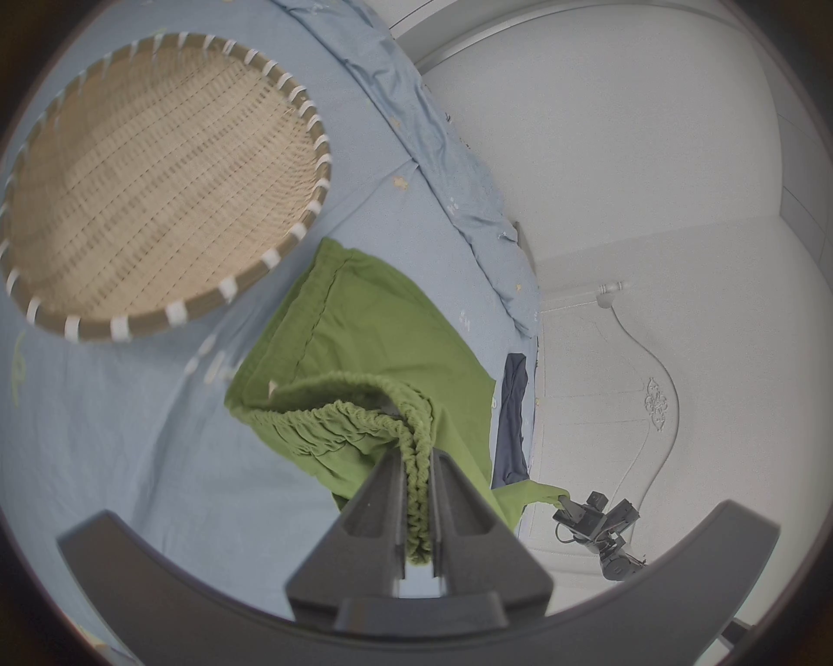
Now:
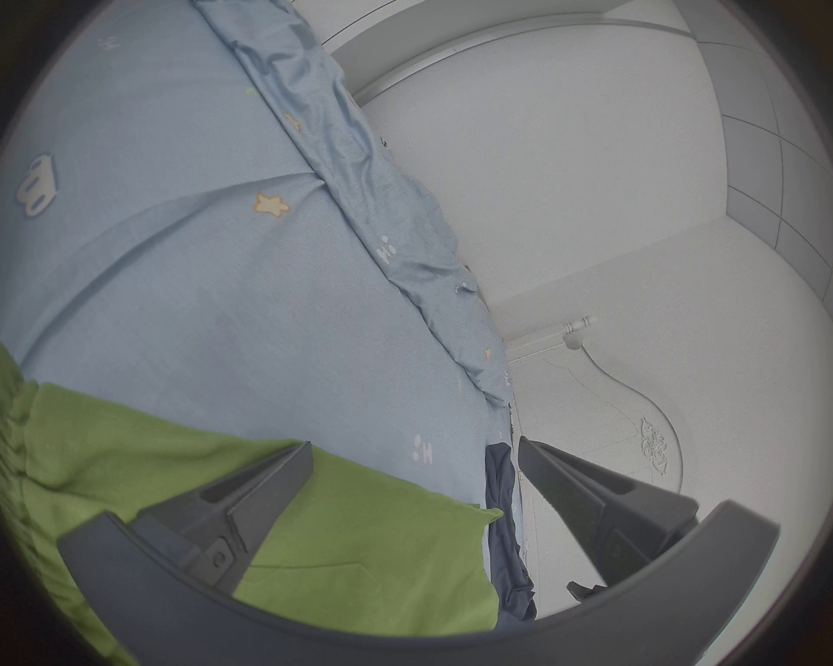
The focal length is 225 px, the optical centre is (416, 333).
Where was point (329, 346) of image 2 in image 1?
[427, 251]
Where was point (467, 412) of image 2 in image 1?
[497, 323]
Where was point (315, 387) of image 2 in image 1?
[422, 265]
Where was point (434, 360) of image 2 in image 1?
[477, 279]
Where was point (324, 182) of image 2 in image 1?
[418, 164]
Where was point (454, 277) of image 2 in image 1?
[497, 227]
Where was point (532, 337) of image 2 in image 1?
[569, 292]
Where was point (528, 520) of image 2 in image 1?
[536, 440]
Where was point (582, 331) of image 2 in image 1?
[614, 294]
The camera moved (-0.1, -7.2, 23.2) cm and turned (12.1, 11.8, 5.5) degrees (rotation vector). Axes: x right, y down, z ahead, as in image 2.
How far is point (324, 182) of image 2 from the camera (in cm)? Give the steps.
In image 1: (418, 164)
Lens distortion: too large to triangulate
Estimated depth ≈ 25.1 cm
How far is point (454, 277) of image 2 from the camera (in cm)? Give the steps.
In image 1: (497, 227)
Lens distortion: too large to triangulate
Estimated depth ≈ 46.7 cm
